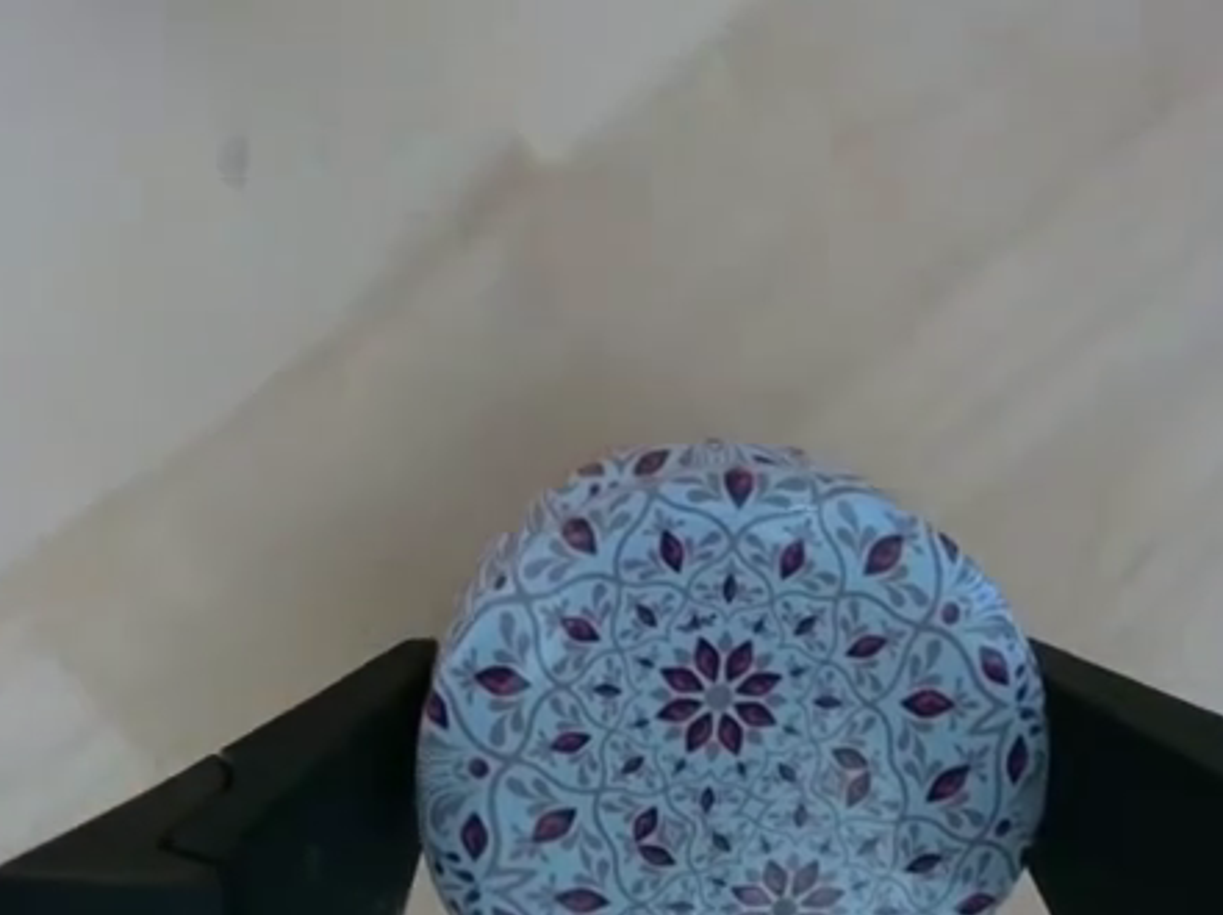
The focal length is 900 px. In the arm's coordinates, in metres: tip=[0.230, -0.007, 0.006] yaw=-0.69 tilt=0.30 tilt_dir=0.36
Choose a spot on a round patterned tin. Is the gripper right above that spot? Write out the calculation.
Round patterned tin: at (733, 747)
Going straight down, the gripper lands at: (698, 664)
Offset right in the image ≈ -0.003 m
Offset up in the image ≈ -0.001 m
Image right, in the arm's axes = (cos(yaw), sin(yaw)) = (cos(-0.69), sin(-0.69)) = (0.771, -0.637)
Image up, in the arm's axes = (-sin(yaw), cos(yaw)) = (0.637, 0.771)
Move = offset right × image right + offset up × image up = -0.003 × (0.771, -0.637) + (-0.001) × (0.637, 0.771) = (-0.003, 0.001) m
Goal = tip + move = (0.230, -0.007) + (-0.003, 0.001) = (0.227, -0.006) m
Distance to move = √((-0.003)² + 0.001²) = 0.003 m
Lined up (within 0.02 m)? 0.003 < 0.02, so yes
